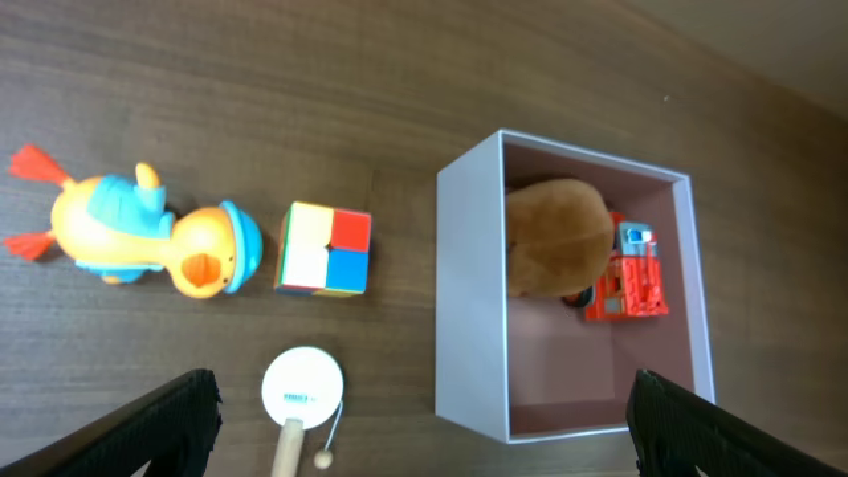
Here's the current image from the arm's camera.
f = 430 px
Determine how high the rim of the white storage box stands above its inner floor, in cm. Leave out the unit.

9.1

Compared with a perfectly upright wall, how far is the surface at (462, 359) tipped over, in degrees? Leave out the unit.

1

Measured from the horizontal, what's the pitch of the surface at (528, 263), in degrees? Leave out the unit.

47

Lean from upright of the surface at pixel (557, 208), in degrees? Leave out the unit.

55

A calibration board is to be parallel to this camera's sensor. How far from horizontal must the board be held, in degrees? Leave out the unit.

27

